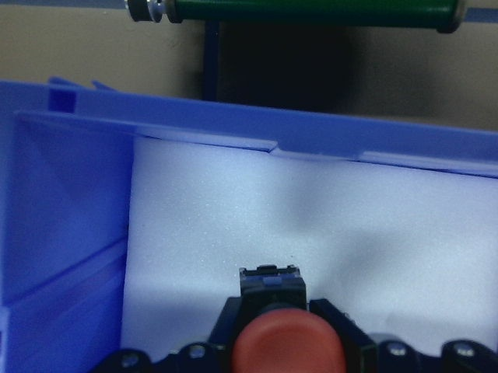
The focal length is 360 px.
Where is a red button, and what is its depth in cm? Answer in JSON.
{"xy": [288, 339], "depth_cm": 11.7}
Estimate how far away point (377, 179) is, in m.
0.234
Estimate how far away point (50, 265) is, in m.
0.168
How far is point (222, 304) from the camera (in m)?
0.244
